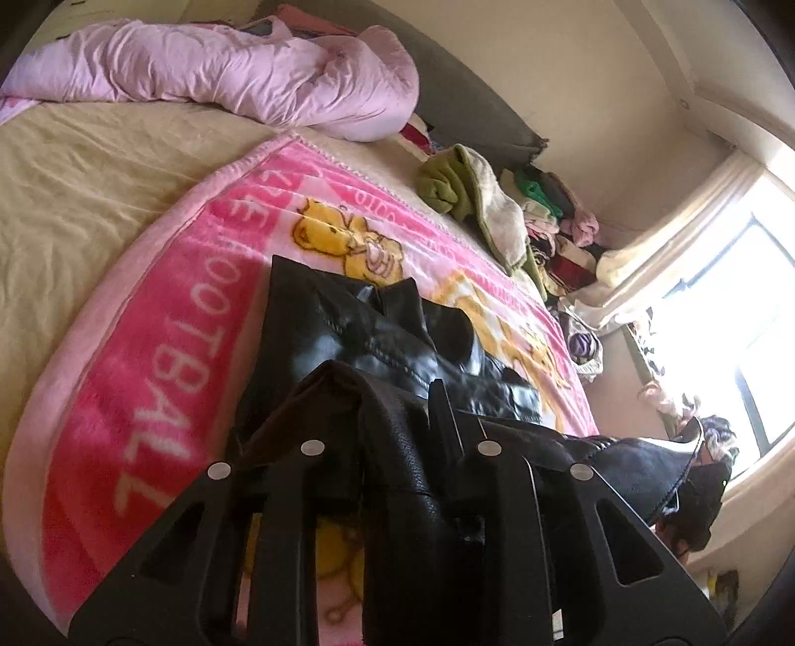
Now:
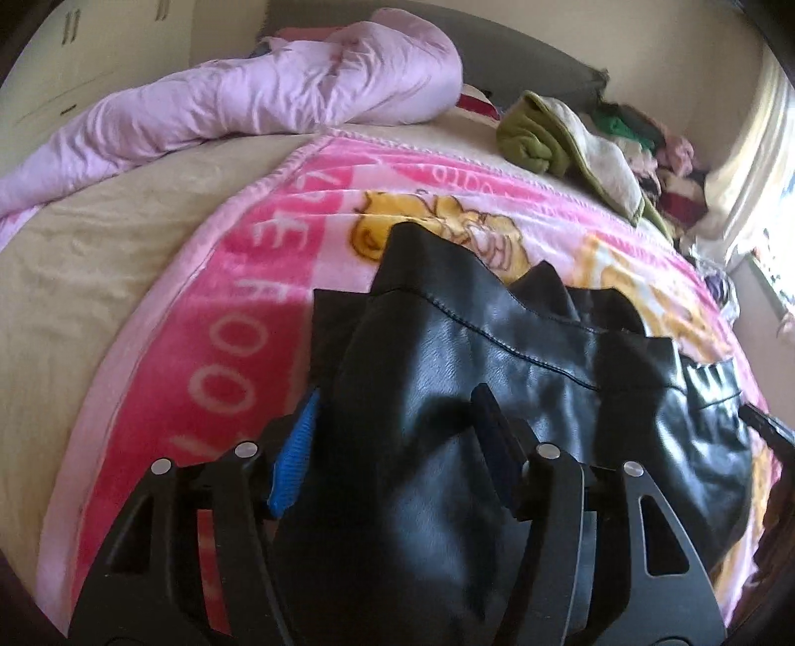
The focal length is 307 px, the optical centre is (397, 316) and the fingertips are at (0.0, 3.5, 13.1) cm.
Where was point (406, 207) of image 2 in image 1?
[331, 218]
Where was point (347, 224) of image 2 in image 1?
[292, 220]
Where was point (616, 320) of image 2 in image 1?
[454, 329]
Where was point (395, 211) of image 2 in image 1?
[323, 218]
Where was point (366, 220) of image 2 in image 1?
[305, 220]
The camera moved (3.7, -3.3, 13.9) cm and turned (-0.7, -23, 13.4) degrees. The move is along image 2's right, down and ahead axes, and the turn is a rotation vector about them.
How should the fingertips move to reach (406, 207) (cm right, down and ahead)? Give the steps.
Match in image 1: (331, 218)
Lens distortion: too large to triangulate
Depth by eye: about 32.8 cm
Right of the camera: about 1.1 cm
Down from the camera: about -12.1 cm
From the fingertips = (right, down, depth) - fingertips = (1.1, -12.1, 32.8) - (0.0, 3.5, 13.1) = (1.1, -15.6, 19.7) cm
Between the fingers? no
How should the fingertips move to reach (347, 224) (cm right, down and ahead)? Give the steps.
Match in image 1: (292, 220)
Lens distortion: too large to triangulate
Depth by eye: about 27.0 cm
Right of the camera: about -4.5 cm
Down from the camera: about -8.4 cm
From the fingertips = (right, down, depth) - fingertips = (-4.5, -8.4, 27.0) - (0.0, 3.5, 13.1) = (-4.5, -11.9, 13.9) cm
Between the fingers? no
